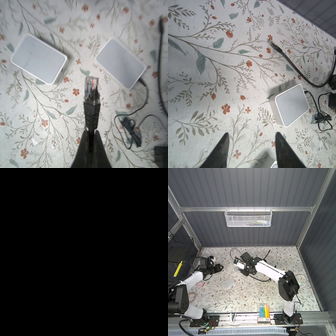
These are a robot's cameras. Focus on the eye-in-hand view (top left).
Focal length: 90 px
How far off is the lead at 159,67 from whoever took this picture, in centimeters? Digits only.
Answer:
21.1
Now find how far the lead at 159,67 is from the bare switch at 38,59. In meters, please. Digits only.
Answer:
0.279
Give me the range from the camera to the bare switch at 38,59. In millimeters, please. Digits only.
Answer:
211
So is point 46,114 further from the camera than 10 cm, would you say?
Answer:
Yes.
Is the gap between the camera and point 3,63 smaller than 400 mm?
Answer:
Yes.
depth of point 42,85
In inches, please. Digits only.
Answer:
9.1
